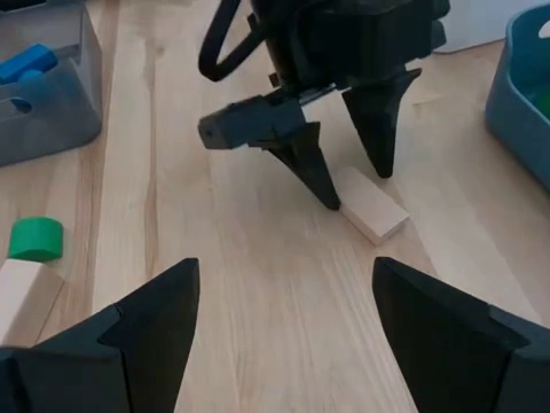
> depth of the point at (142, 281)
0.258 meters
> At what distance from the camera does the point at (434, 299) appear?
0.078 meters
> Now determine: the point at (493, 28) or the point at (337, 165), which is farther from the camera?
the point at (493, 28)
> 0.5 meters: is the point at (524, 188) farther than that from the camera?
nope
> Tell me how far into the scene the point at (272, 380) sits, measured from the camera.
0.219 meters
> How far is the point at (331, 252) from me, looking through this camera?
0.263 meters
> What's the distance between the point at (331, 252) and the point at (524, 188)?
0.152 meters
